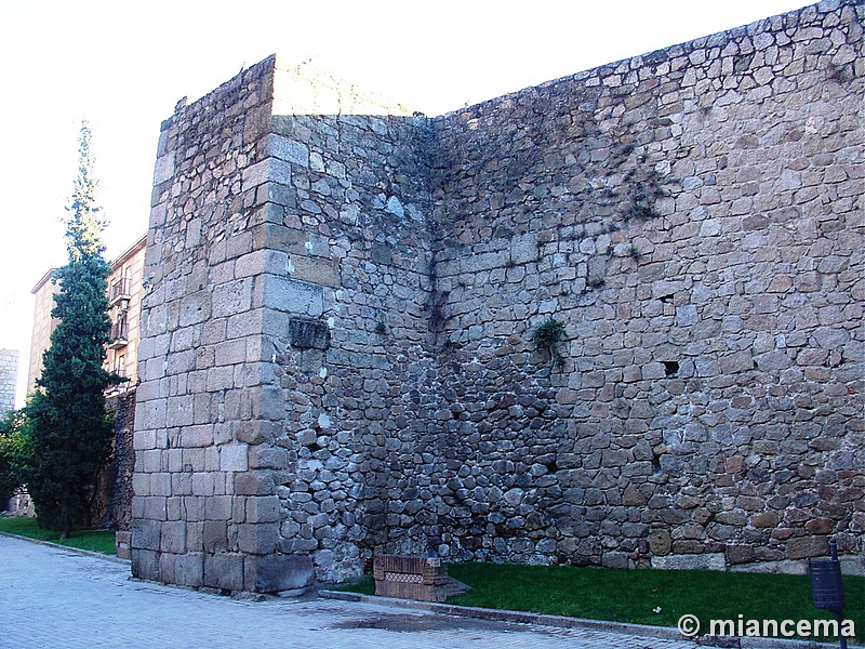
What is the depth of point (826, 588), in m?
5.355
